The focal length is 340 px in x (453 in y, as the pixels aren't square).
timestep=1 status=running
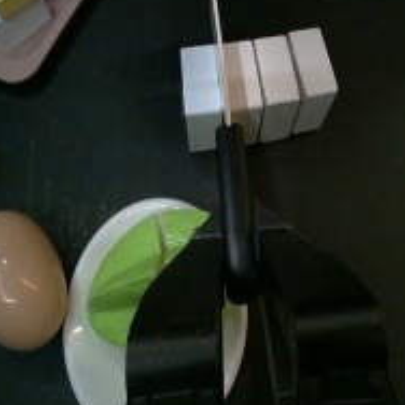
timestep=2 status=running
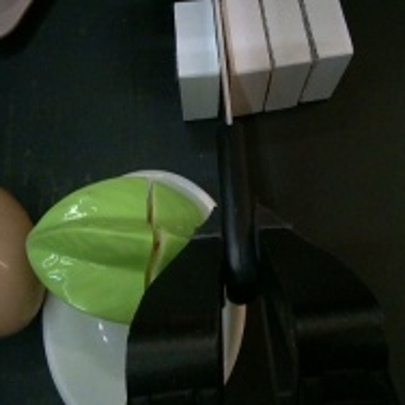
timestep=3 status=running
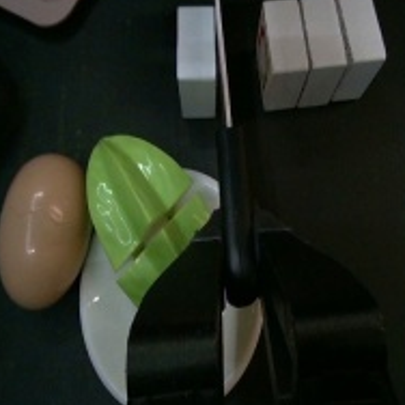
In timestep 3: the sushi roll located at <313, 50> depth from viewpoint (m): 0.171
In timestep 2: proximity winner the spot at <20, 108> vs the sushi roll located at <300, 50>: sushi roll located at <300, 50>
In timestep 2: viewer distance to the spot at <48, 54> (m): 0.214
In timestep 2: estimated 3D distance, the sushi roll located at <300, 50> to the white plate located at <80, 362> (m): 0.153
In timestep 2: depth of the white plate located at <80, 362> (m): 0.166
